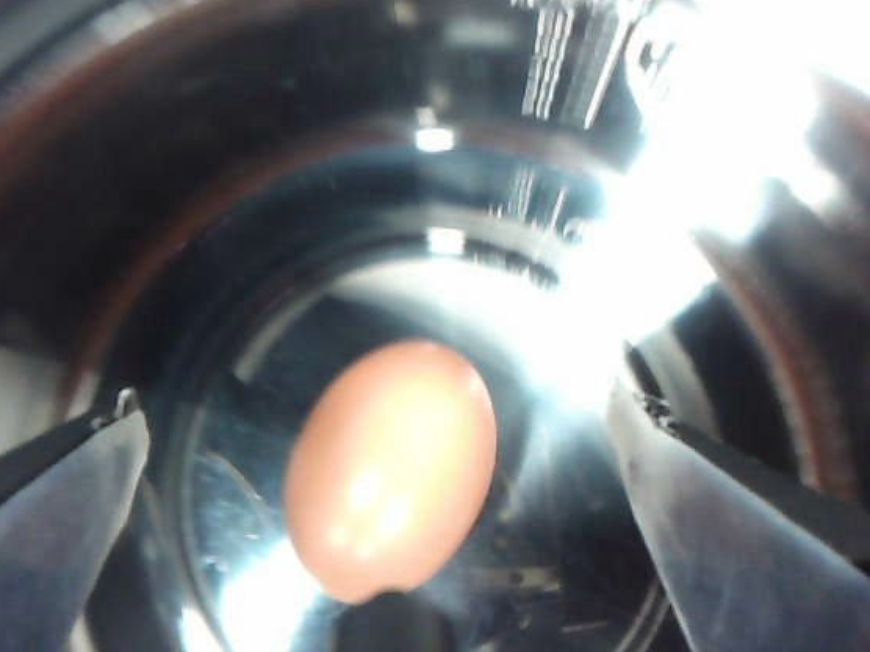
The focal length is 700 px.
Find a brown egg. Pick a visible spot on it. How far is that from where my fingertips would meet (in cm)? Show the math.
Where the fingertips would meet: pixel (381, 410), depth ≈ 13.4 cm
Brown egg: pixel (391, 465), depth ≈ 13.8 cm
Forward = object depth - fingertip depth = 13.8 - 13.4 = 0.4 cm
Right of the fingertips ≈ 0.2 cm
Down from the fingertips ≈ 1.1 cm
Straight-line distance = √(forward² + right² + down²) = √(0.4² + 0.2² + 1.1²) = 1.2 cm
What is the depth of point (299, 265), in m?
0.214
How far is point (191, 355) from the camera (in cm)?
19.7
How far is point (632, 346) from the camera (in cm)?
20.7
